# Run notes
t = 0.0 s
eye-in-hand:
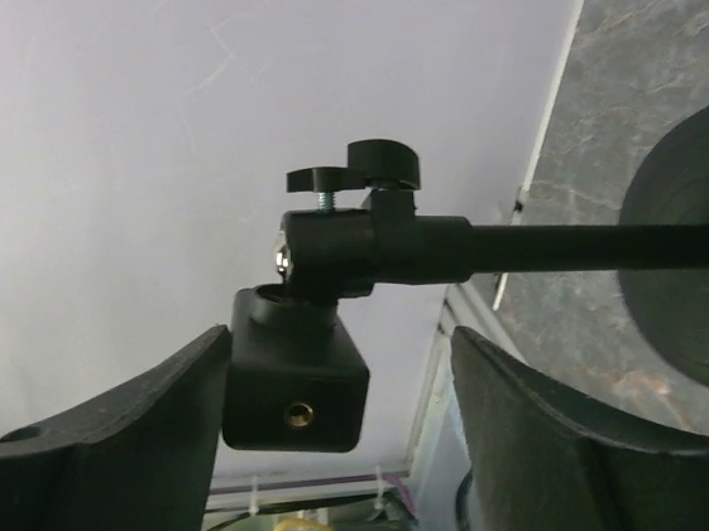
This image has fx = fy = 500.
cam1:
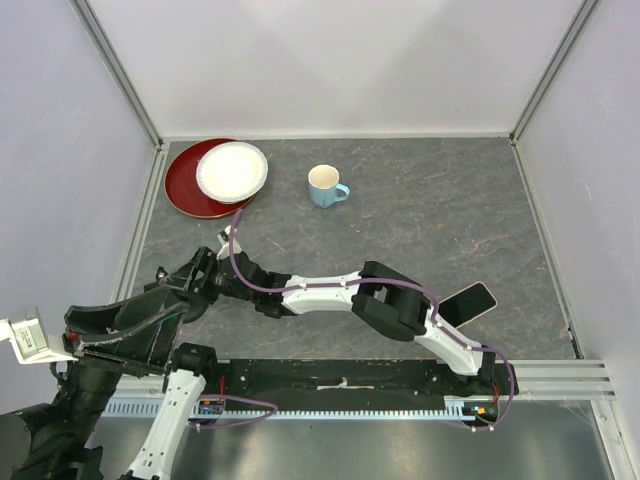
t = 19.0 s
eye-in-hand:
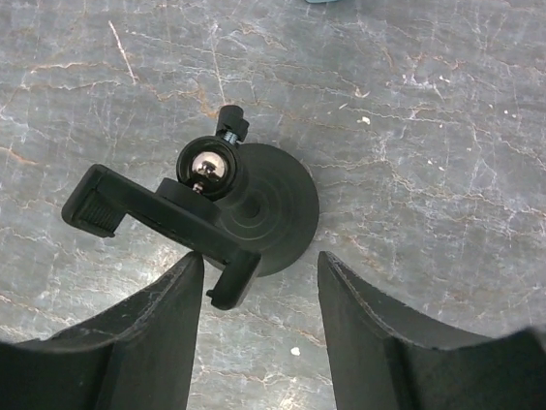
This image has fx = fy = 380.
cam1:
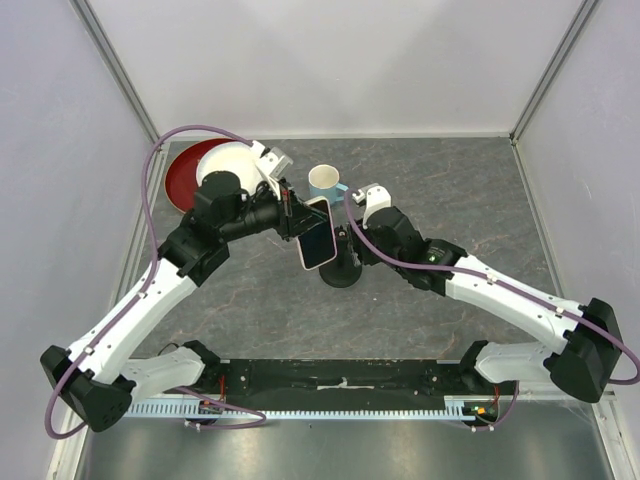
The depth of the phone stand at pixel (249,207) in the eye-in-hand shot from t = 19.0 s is 300 millimetres.
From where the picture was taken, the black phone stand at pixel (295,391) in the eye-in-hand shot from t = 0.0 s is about 119 millimetres away.
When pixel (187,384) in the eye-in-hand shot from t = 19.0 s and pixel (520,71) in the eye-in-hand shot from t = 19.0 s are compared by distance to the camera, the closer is pixel (187,384) in the eye-in-hand shot from t = 19.0 s.
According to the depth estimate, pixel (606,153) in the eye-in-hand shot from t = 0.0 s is 261 millimetres from the camera.
